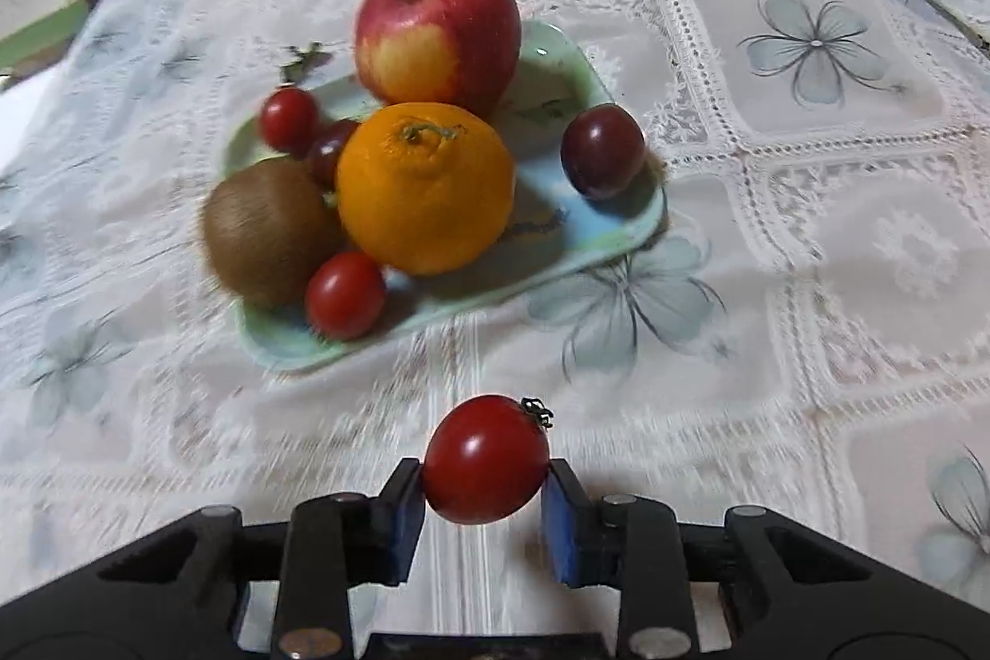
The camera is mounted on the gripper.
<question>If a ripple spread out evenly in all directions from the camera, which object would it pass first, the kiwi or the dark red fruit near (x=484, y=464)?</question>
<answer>the dark red fruit</answer>
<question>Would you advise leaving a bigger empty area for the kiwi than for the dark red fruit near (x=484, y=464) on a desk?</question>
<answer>yes</answer>
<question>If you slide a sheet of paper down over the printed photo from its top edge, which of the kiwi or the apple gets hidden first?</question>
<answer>the apple</answer>
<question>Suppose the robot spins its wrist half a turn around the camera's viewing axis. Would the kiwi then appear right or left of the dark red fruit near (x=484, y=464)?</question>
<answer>right</answer>
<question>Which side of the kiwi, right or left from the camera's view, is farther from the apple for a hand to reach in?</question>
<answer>left</answer>
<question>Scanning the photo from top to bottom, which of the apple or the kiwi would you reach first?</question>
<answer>the apple</answer>
